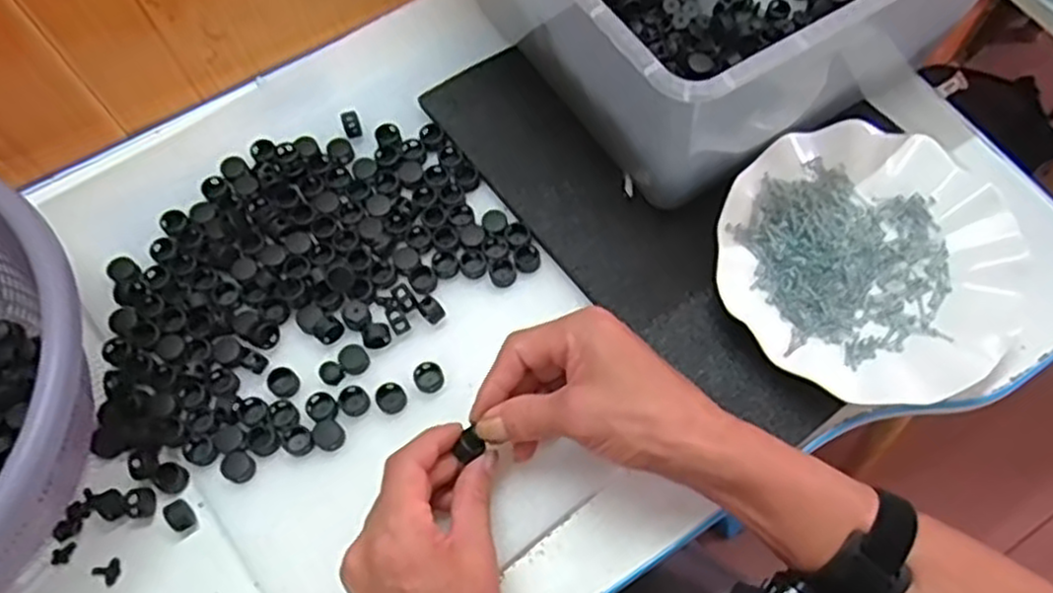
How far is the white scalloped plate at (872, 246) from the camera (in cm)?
46.2
